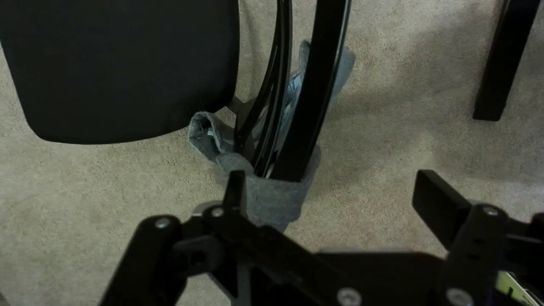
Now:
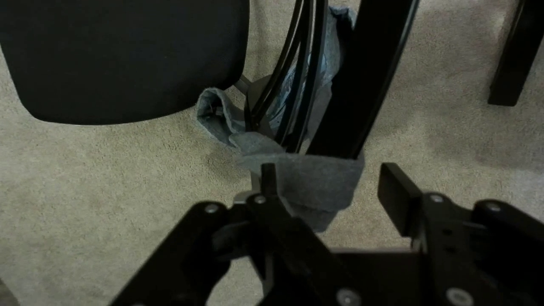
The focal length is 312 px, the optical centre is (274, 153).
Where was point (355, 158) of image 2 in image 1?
[299, 181]
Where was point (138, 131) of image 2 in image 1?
[138, 148]
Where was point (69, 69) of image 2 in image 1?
[73, 93]
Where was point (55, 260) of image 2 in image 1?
[55, 275]
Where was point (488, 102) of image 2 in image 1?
[473, 117]
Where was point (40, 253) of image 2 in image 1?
[41, 268]
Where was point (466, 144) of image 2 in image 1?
[454, 157]
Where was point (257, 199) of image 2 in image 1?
[215, 211]
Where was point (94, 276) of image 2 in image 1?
[93, 290]
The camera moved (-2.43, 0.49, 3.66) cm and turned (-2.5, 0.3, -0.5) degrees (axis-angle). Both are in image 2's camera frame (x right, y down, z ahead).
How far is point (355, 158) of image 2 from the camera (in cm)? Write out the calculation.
In image 1: (299, 181)
Lens distortion: small
With the camera's turn undone = (299, 181) rotated by (2.5, -0.3, 0.5) degrees = (297, 168)
Shift in x = 297 − 355 = -58 px
Pixels from centre = 297 − 274 = 23 px
Depth = (focal length × move right − pixels from centre × move ahead) ÷ shift = (312 × (-2.43) − 23 × 3.66) ÷ (-58) = (-758.16 − 84.18) ÷ (-58) = -842.34 ÷ (-58) = 14.5 cm
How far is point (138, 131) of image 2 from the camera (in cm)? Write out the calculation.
In image 1: (138, 148)
Lens distortion: small
With the camera's turn undone = (138, 148) rotated by (2.5, -0.3, 0.5) degrees = (136, 133)
Shift in x = 136 − 138 = -2 px, too small to triangulate
Estimated depth ≈ 110.7 cm
